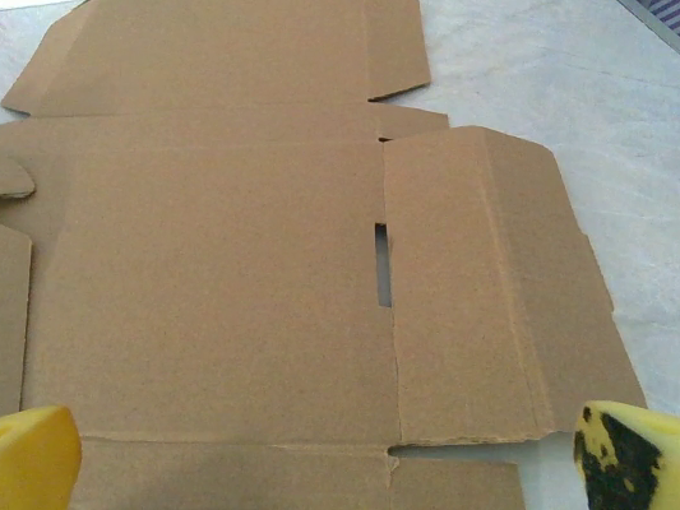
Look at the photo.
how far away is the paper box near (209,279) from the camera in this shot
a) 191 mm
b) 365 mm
a)
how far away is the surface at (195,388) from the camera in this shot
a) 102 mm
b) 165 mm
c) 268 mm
b)
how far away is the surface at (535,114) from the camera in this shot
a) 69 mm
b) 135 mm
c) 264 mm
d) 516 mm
c)
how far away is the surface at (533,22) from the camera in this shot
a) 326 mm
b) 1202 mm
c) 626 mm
a)
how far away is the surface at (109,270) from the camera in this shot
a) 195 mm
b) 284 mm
a)
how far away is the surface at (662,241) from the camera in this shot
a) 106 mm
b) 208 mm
b)
